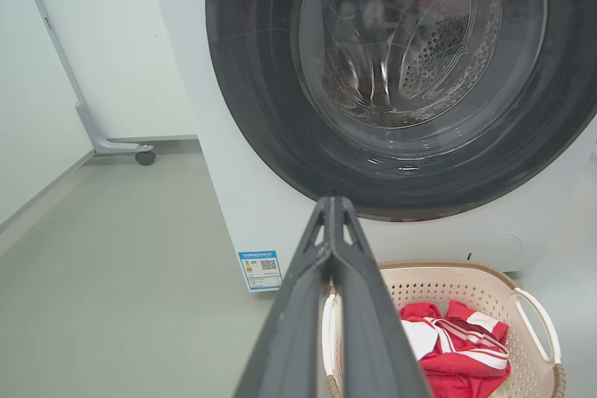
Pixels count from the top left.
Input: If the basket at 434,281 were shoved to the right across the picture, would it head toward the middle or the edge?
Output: The edge.
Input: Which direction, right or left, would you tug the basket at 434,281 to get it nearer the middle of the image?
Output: Left.
